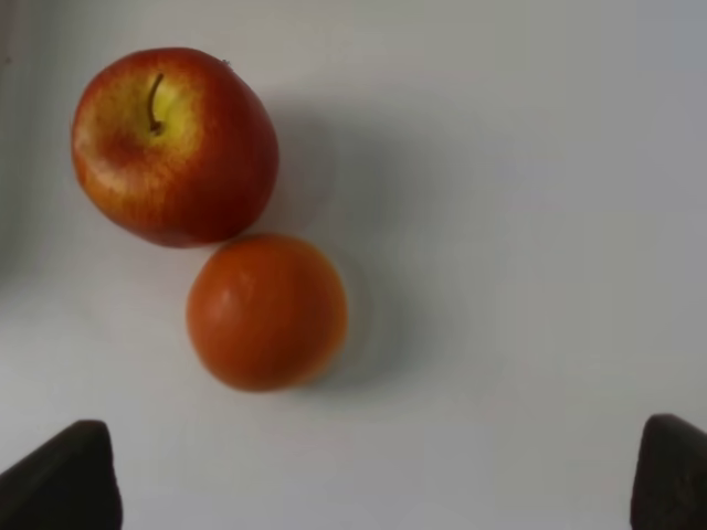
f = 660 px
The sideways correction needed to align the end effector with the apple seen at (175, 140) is 69 mm left.
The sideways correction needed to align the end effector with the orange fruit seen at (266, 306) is 36 mm left.
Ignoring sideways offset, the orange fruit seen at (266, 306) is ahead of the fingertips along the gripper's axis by 125 mm.
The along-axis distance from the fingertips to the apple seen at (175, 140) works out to 147 mm.
